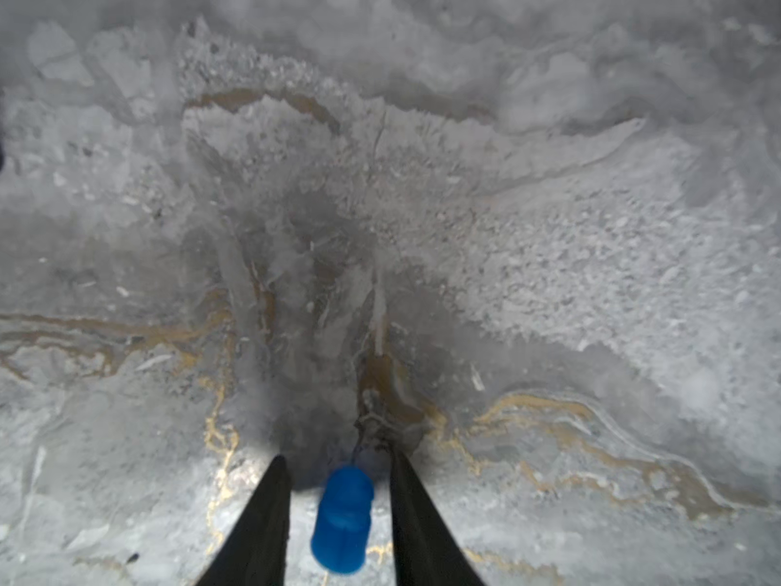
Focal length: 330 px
* **end effector tip to the blue stopper @ (341, 517) distance:** 12 mm
